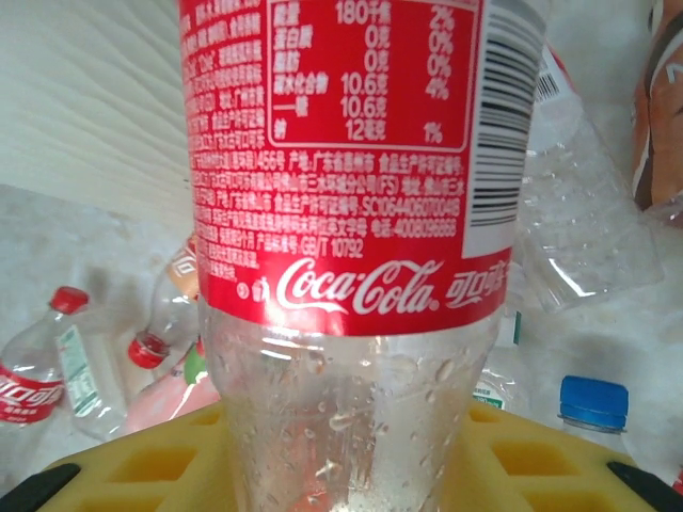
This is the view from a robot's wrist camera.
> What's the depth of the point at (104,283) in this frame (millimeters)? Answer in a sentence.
The point at (104,283) lies at roughly 439 millimeters from the camera.
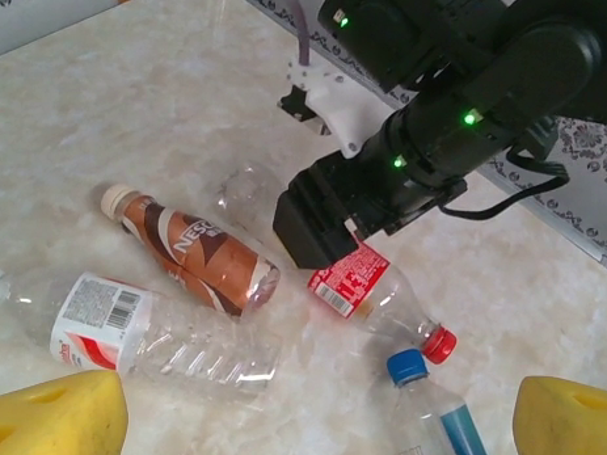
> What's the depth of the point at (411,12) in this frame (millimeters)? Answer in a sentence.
The point at (411,12) lies at roughly 251 millimeters from the camera.
